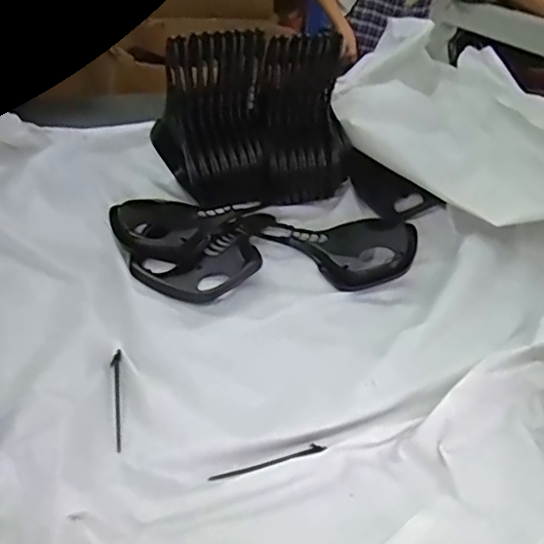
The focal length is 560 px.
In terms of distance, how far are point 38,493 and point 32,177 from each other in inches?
24.50

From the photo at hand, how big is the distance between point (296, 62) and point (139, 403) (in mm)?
540

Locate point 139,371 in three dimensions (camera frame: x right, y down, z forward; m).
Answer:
(-0.134, 0.101, 0.571)

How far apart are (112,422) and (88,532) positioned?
116 millimetres

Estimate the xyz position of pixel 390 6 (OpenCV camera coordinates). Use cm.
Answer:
(31.4, -70.5, 149.5)

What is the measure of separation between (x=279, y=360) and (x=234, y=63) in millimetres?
465

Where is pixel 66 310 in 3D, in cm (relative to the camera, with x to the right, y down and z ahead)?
(-23.7, 4.4, 65.1)

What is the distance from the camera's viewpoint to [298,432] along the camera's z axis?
1.763 feet

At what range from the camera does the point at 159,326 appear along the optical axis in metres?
0.635

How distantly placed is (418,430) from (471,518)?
9.1 cm

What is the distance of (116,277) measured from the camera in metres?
0.701

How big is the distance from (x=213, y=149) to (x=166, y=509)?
0.513 m

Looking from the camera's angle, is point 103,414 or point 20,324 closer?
point 103,414

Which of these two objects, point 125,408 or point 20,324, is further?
point 20,324

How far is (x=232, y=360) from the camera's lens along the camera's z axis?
0.598 m

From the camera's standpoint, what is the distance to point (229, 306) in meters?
0.676

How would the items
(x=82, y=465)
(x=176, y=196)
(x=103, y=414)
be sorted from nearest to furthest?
1. (x=82, y=465)
2. (x=103, y=414)
3. (x=176, y=196)

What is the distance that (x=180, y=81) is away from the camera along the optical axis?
32.27 inches

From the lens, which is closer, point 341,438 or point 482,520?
point 482,520

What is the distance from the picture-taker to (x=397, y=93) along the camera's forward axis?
3.119 ft

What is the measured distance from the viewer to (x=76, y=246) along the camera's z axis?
0.757 m

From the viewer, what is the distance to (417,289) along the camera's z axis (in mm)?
713

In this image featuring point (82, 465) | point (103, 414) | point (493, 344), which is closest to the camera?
point (82, 465)
